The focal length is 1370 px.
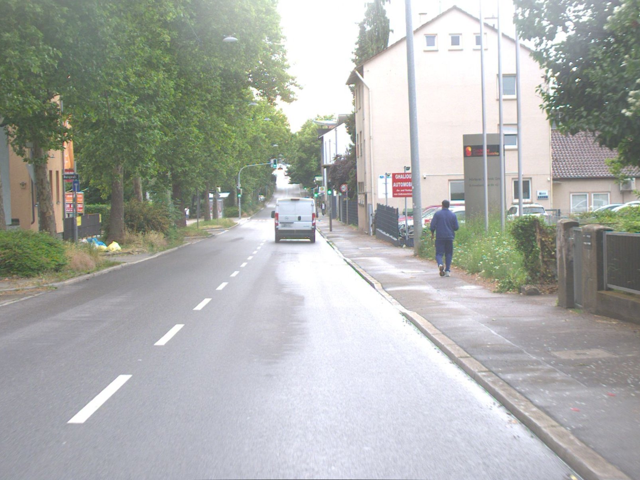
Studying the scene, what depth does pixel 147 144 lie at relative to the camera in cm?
4770

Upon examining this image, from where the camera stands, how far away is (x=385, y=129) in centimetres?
7768

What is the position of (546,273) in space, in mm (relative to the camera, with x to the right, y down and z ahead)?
(4128, 615, 25010)

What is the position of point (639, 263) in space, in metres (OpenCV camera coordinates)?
(4.06, 0.29, 17.44)

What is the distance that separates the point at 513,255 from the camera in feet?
94.7

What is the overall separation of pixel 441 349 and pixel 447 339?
2.31ft

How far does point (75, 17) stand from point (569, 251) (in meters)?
11.7

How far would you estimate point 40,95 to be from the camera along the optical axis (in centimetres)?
3196

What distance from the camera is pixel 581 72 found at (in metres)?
15.9

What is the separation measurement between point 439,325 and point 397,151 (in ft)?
197

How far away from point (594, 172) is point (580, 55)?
64657mm

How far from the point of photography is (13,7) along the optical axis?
1094 inches

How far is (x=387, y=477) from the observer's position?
26.5ft

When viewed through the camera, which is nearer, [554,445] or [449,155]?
[554,445]

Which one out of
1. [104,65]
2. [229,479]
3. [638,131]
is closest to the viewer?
[229,479]

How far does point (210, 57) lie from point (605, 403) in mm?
48573

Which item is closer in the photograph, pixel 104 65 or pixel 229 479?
pixel 229 479

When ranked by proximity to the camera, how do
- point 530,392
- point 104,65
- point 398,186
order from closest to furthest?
point 530,392 → point 104,65 → point 398,186

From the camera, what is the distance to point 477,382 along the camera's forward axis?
12710mm

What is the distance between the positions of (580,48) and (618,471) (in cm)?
896

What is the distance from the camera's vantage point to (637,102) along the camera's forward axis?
14.3 metres

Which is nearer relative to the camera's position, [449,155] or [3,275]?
[3,275]

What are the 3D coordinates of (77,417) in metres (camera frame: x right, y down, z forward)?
(-1.83, 1.33, 10.31)
